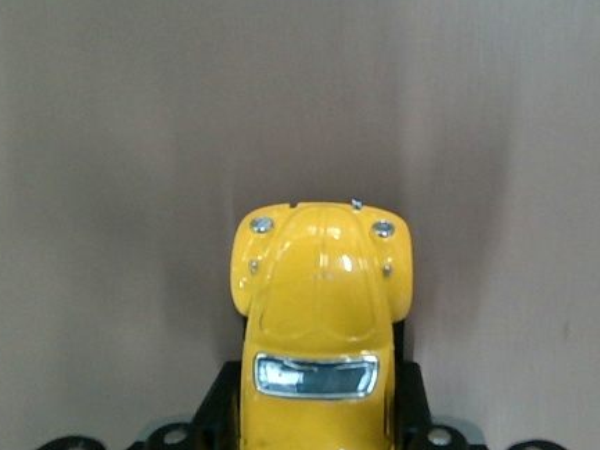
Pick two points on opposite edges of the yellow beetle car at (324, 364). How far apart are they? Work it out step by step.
Actual size ≈ 3.6 cm
Opposite edges: (243, 364), (394, 364)
Size in the image = 394 - 243 = 151 px
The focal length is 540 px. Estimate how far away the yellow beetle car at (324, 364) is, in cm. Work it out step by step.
Distance from the camera = focal length × actual size / size in the image = 540 × 3.6 / 151 = 12.9 cm
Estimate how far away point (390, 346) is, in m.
0.129
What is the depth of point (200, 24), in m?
0.140
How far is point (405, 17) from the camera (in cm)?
13.8
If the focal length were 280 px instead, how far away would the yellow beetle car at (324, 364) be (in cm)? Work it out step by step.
Distance from the camera = focal length × actual size / size in the image = 280 × 3.6 / 151 = 6.7 cm
